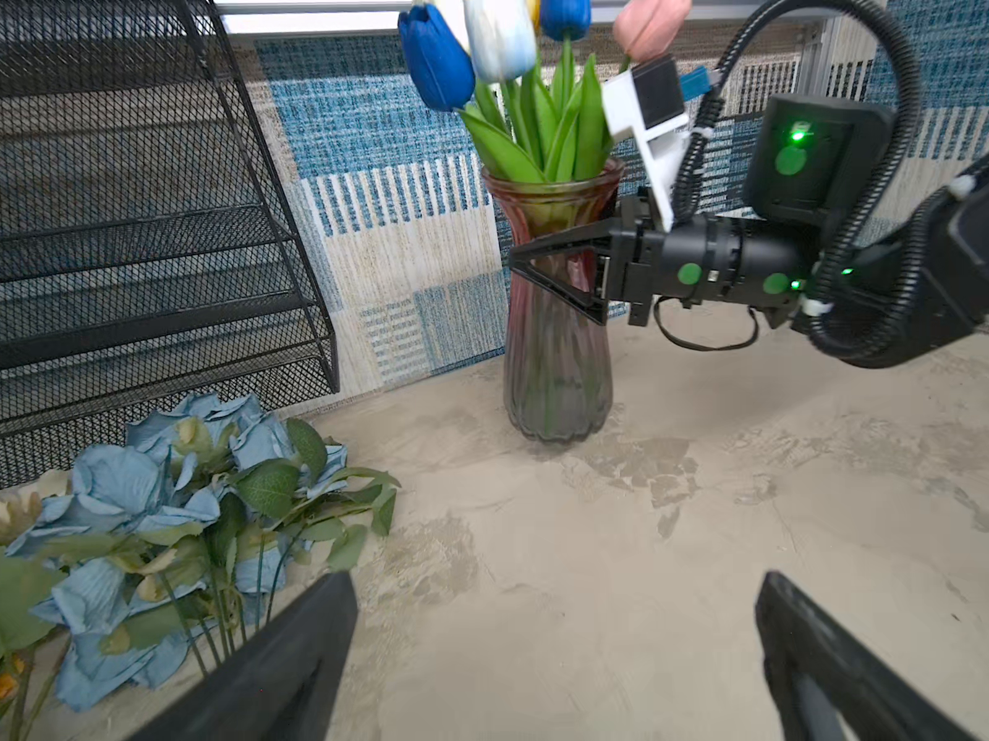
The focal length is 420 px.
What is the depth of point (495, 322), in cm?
62.4
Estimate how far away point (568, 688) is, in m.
0.255
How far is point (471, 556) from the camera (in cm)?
33.6
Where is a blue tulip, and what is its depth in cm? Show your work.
Location: (436, 57)
Edge pixels: (409, 71), (460, 44)
Apparent size = sqrt((460 - 409)**2 + (71 - 44)**2) = 58 px
Physical size ~ 3.2 cm
Distance = focal length * physical size / apparent size = 420 * 3.2 / 58 = 23.2 cm
